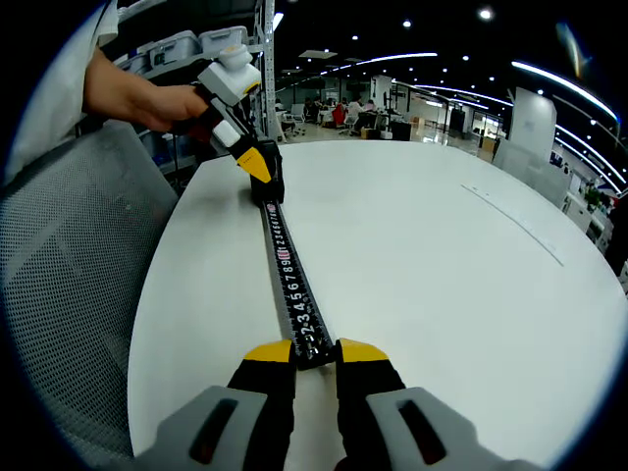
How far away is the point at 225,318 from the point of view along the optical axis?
0.144 m

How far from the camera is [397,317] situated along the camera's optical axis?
0.144 meters

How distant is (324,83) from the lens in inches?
190.49

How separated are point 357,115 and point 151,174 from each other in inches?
192.05

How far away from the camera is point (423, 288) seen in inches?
6.46

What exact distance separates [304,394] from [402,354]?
7.1 cm

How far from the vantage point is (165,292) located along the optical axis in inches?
6.27

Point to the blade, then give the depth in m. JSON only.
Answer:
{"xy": [291, 285], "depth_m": 0.156}

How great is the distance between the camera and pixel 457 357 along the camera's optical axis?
109mm

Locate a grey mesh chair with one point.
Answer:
(69, 285)

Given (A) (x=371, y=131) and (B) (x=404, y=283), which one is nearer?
(B) (x=404, y=283)

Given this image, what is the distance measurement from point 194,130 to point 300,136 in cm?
442.3

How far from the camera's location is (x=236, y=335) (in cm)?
13.4

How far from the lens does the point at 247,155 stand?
0.230 m

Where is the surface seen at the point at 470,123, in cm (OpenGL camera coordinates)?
(453.5, 357.1, -412.9)

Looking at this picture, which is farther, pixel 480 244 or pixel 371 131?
pixel 371 131

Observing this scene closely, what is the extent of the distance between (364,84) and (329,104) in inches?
52.83

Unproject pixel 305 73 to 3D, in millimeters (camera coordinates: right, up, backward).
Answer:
(-363, 5062, -4638)

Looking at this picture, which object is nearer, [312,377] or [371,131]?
[312,377]
